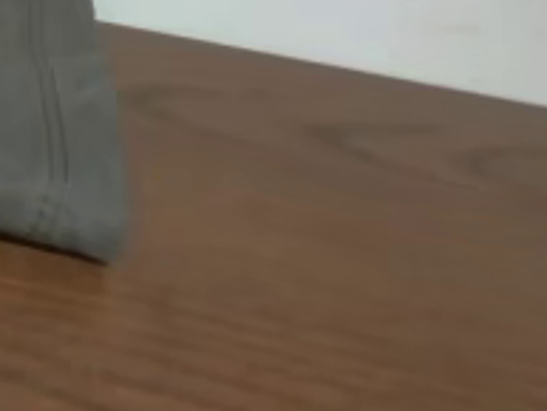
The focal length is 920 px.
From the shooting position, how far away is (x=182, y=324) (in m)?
0.376

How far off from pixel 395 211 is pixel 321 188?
0.039 metres

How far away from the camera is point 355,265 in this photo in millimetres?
452

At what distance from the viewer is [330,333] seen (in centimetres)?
40.5

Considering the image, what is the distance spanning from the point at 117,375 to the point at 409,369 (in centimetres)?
12.5

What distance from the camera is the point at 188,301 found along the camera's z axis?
1.274 ft

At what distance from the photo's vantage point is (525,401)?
41.4 cm

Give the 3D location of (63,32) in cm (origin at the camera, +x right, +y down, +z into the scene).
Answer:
(-11.0, -9.1, 47.4)

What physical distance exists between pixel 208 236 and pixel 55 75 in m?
0.111

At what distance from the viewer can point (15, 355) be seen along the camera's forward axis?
329mm

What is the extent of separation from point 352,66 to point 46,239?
12.48 inches

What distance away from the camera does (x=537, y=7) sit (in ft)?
2.096

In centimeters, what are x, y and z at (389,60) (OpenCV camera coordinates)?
(7.2, -9.6, 64.0)

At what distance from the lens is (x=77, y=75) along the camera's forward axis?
1.477 feet

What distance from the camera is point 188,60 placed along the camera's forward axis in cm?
57.8

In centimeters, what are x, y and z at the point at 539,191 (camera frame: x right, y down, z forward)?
(14.5, -0.9, 57.8)
